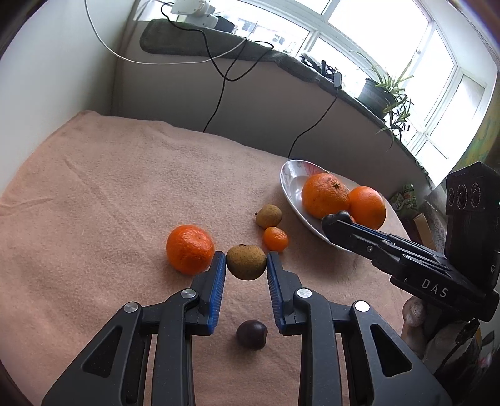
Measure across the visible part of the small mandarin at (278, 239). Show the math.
True span: about 2.8 cm
Edge pixels: (262, 237), (288, 241)
Span in pixels = sqrt((288 - 262)^2 + (241 - 237)^2) = 26 px
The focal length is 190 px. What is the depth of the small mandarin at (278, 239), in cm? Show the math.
Depth = focal length * true span / span in pixels = 190 * 2.8 / 26 = 20.5 cm
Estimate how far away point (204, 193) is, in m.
0.220
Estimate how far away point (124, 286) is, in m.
0.118
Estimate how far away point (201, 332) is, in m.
0.066
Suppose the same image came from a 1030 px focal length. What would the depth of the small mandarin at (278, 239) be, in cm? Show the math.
Depth = focal length * true span / span in pixels = 1030 * 2.8 / 26 = 110.9 cm
